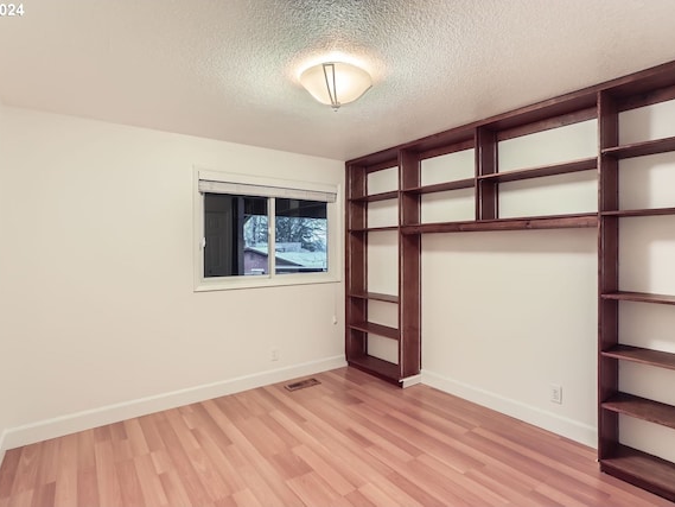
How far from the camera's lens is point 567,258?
2631mm

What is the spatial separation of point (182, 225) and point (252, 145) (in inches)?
40.3

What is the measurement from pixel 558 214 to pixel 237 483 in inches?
109

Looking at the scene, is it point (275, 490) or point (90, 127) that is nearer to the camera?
point (275, 490)

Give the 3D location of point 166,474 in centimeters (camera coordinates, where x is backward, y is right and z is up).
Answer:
(-230, -103, -134)

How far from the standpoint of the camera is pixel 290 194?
3.93m

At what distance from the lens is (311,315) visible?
4.12 metres

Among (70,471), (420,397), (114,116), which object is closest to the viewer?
(70,471)

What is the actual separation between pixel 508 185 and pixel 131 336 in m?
3.32

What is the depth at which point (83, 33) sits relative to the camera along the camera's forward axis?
1.76m

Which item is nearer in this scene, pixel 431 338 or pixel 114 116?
pixel 114 116

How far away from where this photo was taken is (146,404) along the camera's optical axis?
3.14 metres

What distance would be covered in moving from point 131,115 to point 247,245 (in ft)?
4.91

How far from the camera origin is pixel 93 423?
2.92 m

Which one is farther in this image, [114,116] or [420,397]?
[420,397]

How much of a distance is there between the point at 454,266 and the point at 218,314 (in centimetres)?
225

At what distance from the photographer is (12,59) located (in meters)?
2.01

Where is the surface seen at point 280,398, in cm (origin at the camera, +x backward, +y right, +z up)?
(-343, -52, -132)

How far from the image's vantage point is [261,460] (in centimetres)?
243

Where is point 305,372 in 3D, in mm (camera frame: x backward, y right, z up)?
(-4026, -339, -1278)

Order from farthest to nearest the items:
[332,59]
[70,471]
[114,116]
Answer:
[114,116] → [70,471] → [332,59]

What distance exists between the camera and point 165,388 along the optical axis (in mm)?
3252

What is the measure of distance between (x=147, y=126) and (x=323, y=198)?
1.81m
